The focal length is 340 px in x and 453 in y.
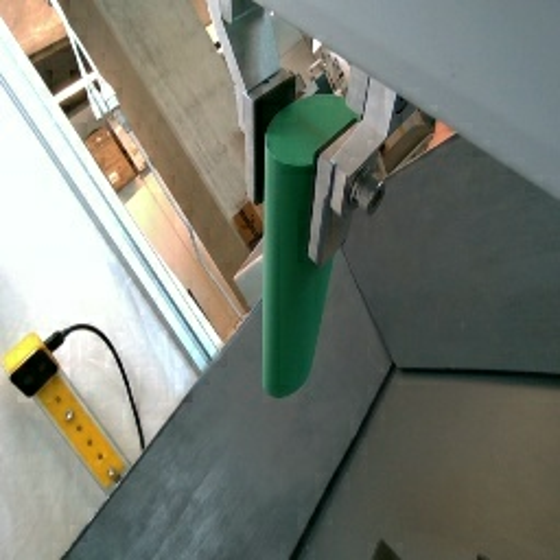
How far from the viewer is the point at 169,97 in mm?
2918

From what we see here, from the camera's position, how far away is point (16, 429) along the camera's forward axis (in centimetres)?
45.9

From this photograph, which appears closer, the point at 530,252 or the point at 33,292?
the point at 530,252

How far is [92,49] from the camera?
309.7 cm

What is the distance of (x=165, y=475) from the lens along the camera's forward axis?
41.8 cm

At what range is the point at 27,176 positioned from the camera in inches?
20.09

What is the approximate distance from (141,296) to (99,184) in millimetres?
142

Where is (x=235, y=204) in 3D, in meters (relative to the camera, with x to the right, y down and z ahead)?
(-0.338, -0.516, 3.026)

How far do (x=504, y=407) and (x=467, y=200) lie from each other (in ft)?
0.551

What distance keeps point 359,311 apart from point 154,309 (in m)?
0.319

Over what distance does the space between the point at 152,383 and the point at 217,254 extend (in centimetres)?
273.0

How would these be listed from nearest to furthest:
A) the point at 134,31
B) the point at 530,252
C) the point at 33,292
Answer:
the point at 530,252
the point at 33,292
the point at 134,31

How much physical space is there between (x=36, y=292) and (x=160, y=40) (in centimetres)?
302.7

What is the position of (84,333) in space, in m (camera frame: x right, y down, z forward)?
(-0.291, 0.059, 0.523)

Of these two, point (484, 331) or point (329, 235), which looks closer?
point (329, 235)

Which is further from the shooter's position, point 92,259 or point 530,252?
point 92,259

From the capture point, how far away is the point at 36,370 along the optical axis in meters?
0.418

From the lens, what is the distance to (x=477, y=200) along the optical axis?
0.366 m

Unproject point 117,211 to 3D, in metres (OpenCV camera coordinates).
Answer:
(-0.239, -0.082, 0.521)

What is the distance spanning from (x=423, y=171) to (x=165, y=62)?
121.21 inches

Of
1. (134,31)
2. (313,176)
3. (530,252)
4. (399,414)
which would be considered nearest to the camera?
(313,176)

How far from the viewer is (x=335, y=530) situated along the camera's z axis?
0.355 metres

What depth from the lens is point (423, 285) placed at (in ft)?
1.386
